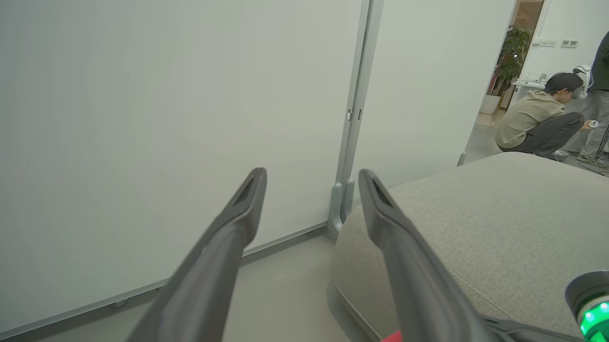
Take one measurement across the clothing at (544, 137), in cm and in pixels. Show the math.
Actual size ≈ 23.9 cm
Opposite edges: (537, 125), (553, 152)
Size in pixels = √((553 - 537)² + (152 - 125)²) = 31 px
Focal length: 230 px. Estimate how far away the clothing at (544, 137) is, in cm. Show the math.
Depth = focal length · actual size / size in pixels = 230 · 23.9 / 31 = 177.3 cm
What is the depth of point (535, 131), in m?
1.711
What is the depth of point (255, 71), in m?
0.522
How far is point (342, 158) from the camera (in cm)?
80.4
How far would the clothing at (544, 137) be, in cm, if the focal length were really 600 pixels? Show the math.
Depth = focal length · actual size / size in pixels = 600 · 23.9 / 31 = 462.6 cm
